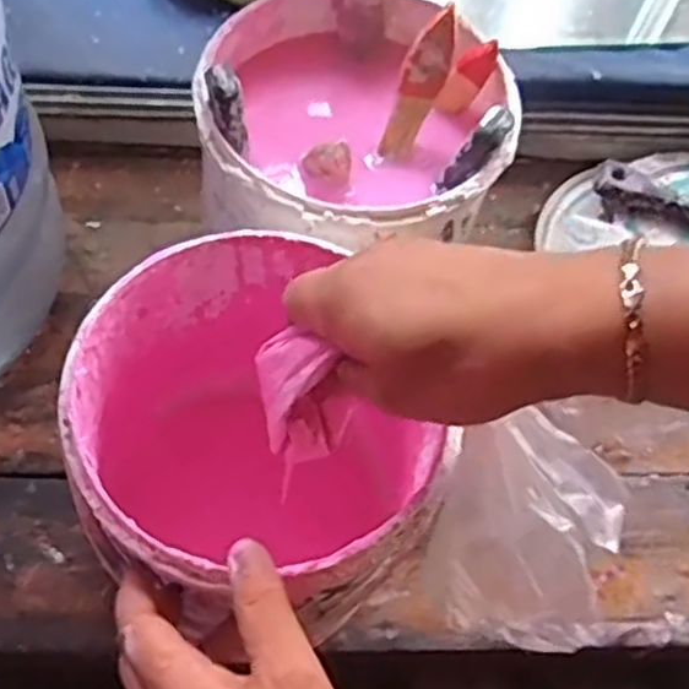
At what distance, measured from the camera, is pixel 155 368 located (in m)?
0.511

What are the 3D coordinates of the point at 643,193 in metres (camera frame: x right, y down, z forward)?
(0.207, -0.102, 0.662)

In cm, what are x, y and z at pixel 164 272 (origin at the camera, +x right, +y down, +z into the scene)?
(-8.9, -3.3, 41.5)

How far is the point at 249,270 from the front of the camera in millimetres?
448

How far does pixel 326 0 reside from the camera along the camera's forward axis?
1.768 ft

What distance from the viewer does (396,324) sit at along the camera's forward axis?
30.3 cm

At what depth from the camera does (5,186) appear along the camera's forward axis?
0.460 metres

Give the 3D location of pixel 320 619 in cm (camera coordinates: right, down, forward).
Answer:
(-1.3, 13.9, 41.4)

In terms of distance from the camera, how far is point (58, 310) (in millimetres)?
583

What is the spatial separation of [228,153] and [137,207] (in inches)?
8.55

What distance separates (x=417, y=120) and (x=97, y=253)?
0.852 feet

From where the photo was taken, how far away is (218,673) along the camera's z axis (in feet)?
0.952

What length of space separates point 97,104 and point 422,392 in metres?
0.445

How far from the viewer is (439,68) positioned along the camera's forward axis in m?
0.496

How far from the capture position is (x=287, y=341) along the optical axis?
35.6cm
